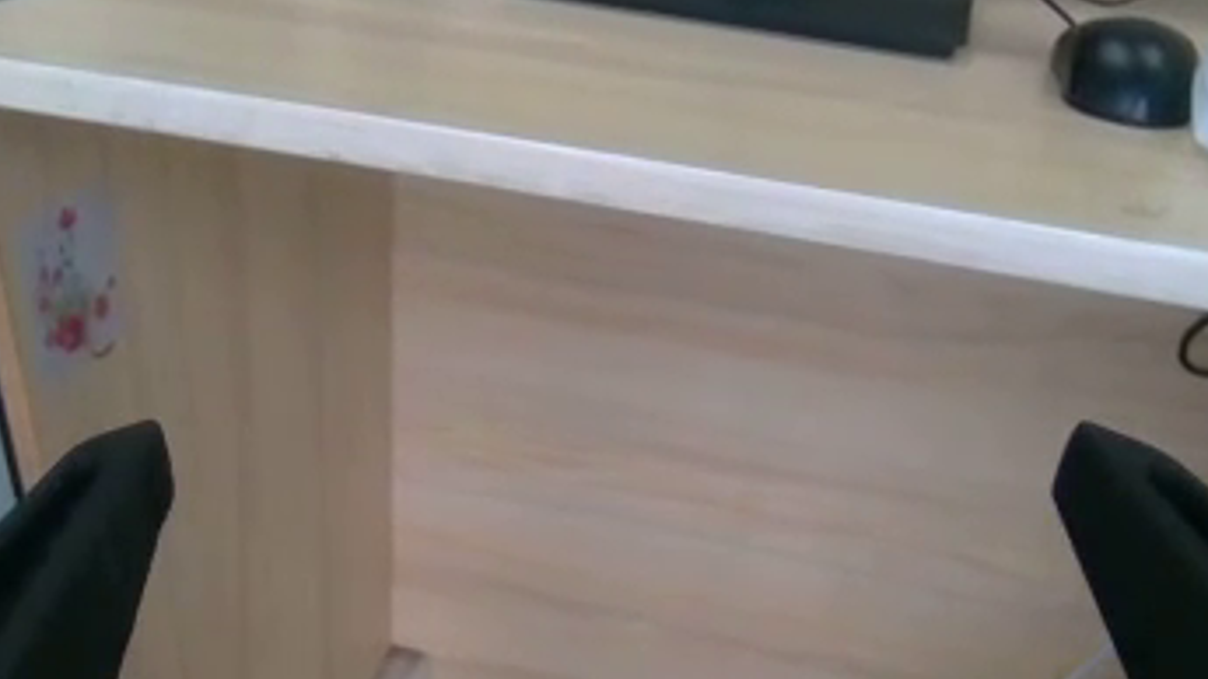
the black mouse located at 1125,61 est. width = 5.3 cm
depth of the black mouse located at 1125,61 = 44.3 cm
